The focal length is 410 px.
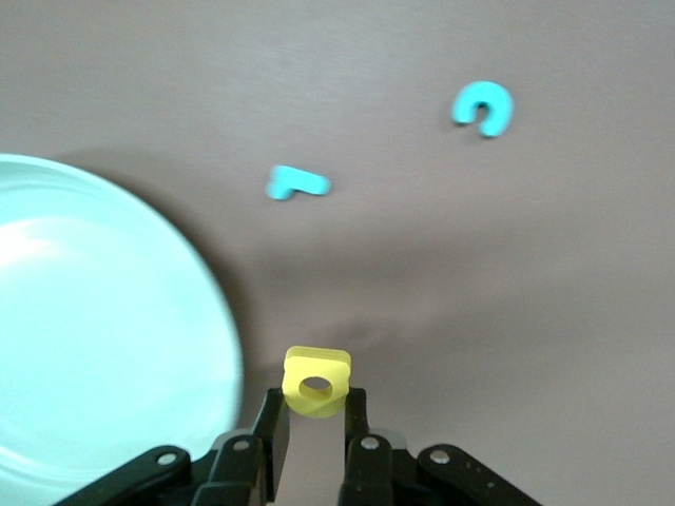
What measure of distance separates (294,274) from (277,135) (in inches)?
2.72

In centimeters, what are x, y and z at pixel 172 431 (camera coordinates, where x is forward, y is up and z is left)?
(22.1, -9.5, 9.2)

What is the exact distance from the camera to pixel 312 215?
204mm

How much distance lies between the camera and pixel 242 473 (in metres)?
0.101

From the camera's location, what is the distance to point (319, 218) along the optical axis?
0.204m

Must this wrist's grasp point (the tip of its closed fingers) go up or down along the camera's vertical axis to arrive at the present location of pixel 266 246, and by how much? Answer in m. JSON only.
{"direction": "up", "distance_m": 0.068}

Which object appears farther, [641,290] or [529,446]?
[529,446]

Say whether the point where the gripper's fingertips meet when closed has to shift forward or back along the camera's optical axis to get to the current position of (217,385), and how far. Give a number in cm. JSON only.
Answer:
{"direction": "forward", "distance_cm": 4.0}

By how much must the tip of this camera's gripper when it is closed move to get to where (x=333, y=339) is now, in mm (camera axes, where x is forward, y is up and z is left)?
(53, 19, -7)

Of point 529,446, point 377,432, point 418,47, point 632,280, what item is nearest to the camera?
point 377,432

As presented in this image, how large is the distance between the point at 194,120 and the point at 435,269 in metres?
0.139

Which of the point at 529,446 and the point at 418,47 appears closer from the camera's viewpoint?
the point at 418,47

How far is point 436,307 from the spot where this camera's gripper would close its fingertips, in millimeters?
85

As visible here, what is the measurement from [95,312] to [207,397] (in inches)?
2.89

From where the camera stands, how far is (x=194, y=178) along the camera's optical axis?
7.90 inches

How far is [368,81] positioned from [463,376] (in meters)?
0.159

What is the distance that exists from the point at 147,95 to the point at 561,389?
0.262 m

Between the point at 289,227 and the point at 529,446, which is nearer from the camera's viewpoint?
the point at 289,227

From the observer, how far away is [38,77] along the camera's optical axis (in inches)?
7.56

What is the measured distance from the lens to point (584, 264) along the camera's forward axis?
0.679 ft

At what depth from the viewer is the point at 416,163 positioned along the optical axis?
7.78 inches

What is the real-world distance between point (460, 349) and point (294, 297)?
9.2 cm

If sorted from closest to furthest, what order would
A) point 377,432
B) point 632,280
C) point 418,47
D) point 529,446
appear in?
1. point 377,432
2. point 418,47
3. point 632,280
4. point 529,446

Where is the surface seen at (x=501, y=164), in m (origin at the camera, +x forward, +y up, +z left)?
(0.197, 0.045, -0.078)

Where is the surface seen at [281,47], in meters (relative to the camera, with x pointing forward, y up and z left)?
(0.188, 0.097, 0.028)

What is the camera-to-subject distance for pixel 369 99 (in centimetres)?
19.2

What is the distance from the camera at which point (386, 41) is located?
18.6cm
